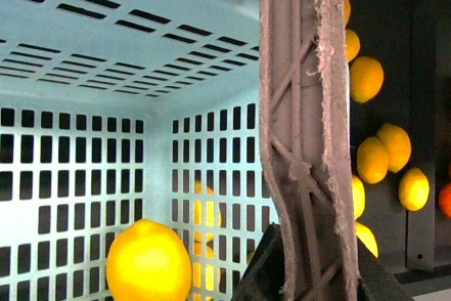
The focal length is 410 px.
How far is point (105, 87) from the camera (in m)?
0.325
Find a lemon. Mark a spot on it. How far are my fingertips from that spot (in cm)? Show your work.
Where the fingertips would meet: pixel (302, 234), depth ≈ 10.2 cm
Lemon: pixel (149, 269), depth ≈ 30.4 cm
Ahead = object depth - fingertip depth = 30.4 - 10.2 = 20.2 cm
Right of the fingertips ≈ -9.6 cm
Down from the fingertips ≈ 6.9 cm
Total distance = √(ahead² + right² + down²) = √(20.2² + (-9.6)² + 6.9²) = 23.4 cm
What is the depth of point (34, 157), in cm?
31.1
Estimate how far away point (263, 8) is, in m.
0.078
